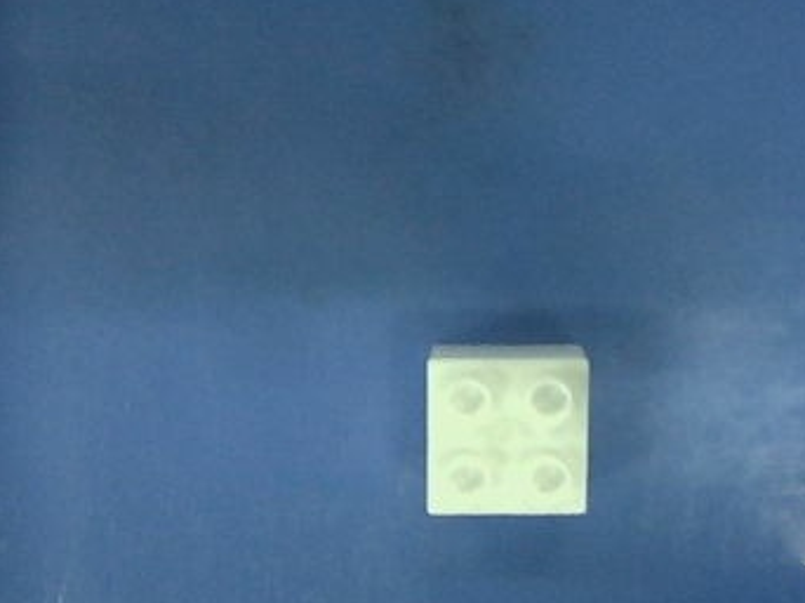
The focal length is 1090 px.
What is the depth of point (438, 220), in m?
0.246
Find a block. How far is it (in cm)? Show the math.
Position in the image: (509, 406)
Endpoints: (507, 347), (507, 514)
Size in the image = 514 - 347 = 167 px
Physical size ≈ 3.6 cm
Depth = focal length * physical size / size in the image = 1090 * 3.6 / 167 = 23.5 cm
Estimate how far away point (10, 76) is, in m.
0.240
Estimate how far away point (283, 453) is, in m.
0.253
